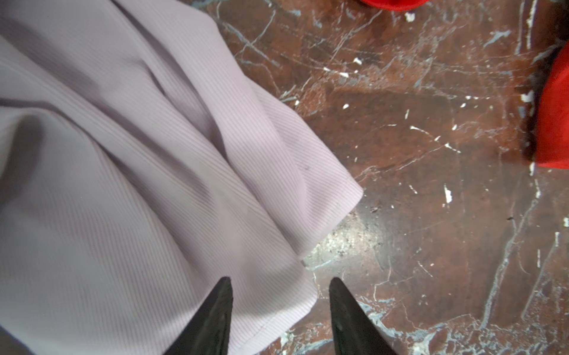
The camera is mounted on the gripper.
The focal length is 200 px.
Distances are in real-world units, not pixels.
Query: Give an estimate of the distance between the spot at pixel column 297, row 41 and the spot at pixel column 356, row 232. Reply in plain English.
Result: The actual distance between the spot at pixel column 297, row 41 and the spot at pixel column 356, row 232 is close to 117 mm.
Query: Range to the spot at pixel column 185, row 43? Reply in plain English.
Result: The camera is separated from the spot at pixel column 185, row 43 by 87 mm.
Query: Determine the distance from the spot at pixel column 312, row 70 to the spot at pixel column 185, row 43. Reply in plain English.
Result: A string stretched from the spot at pixel column 312, row 70 to the spot at pixel column 185, row 43 would measure 67 mm.
Query: If you measured from the camera, would the spot at pixel column 312, row 70 or the spot at pixel column 419, row 287 be closer? Reply in plain English.
Result: Between the spot at pixel column 312, row 70 and the spot at pixel column 419, row 287, the one closer to the camera is the spot at pixel column 312, row 70.
Query: distance from camera to the spot at pixel column 297, row 41? Reply in plain English.
Result: From where the picture was taken, the spot at pixel column 297, row 41 is about 114 mm away.
Query: i need the depth for the spot at pixel column 356, row 232
Reply in plain English.
Result: From the look of it, the spot at pixel column 356, row 232 is 135 mm from the camera.
Query: what's the real distance the spot at pixel column 187, row 313 to the spot at pixel column 419, row 287
Reply in plain English.
Result: The distance of the spot at pixel column 187, row 313 from the spot at pixel column 419, row 287 is about 157 mm.
